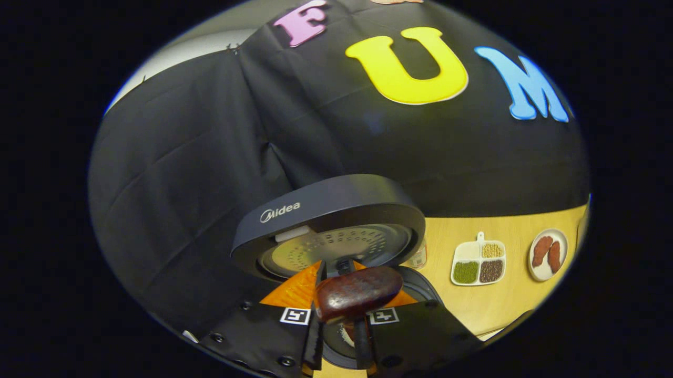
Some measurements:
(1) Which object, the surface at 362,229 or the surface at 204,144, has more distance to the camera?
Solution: In terms of distance to the camera, between the surface at 362,229 and the surface at 204,144 the larger belongs to the surface at 204,144.
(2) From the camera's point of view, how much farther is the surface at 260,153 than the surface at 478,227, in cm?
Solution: The additional distance from the camera to the surface at 260,153, beyond the surface at 478,227, is 42.5 cm.
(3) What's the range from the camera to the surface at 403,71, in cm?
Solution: From the look of it, the surface at 403,71 is 32.1 cm from the camera.
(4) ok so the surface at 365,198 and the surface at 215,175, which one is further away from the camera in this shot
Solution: Of the surface at 365,198 and the surface at 215,175, the one sitting further away is the surface at 215,175.
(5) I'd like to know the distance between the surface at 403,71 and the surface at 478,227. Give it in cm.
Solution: The distance of the surface at 403,71 from the surface at 478,227 is about 58.2 cm.
